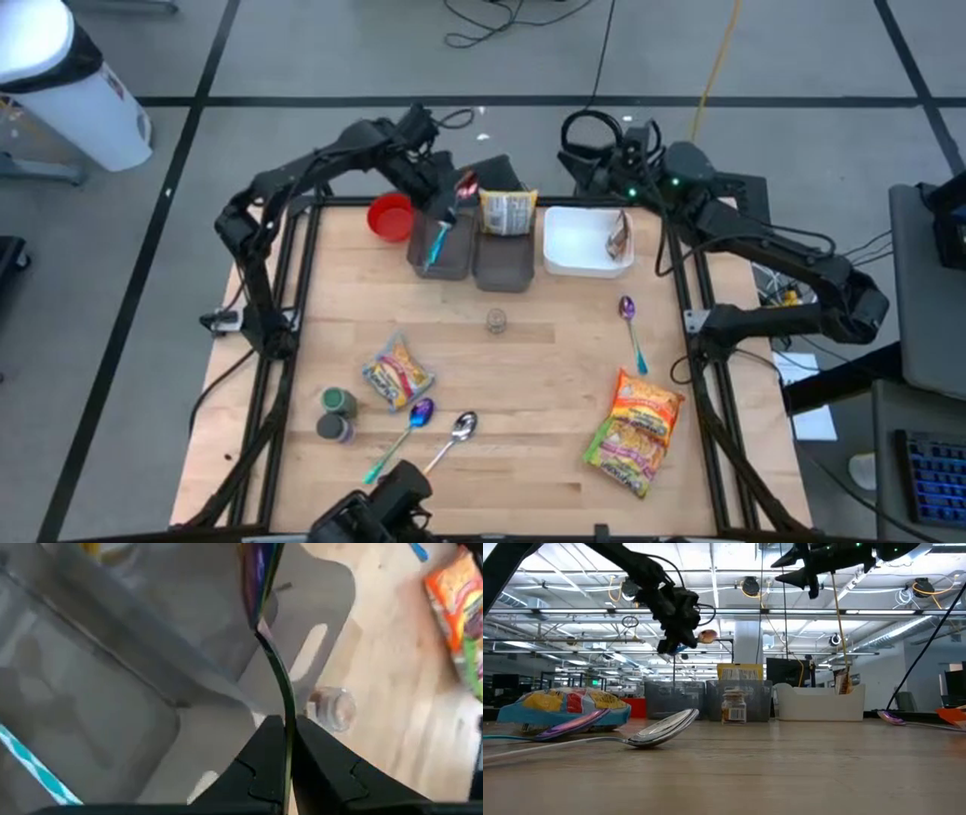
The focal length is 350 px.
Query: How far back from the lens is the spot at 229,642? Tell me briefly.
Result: The estimated depth of the spot at 229,642 from the camera is 30.4 cm.
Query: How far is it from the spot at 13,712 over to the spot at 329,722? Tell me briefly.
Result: The distance separating the spot at 13,712 and the spot at 329,722 is roughly 23.4 cm.
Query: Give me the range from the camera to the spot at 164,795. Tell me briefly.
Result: The camera is separated from the spot at 164,795 by 26.8 cm.
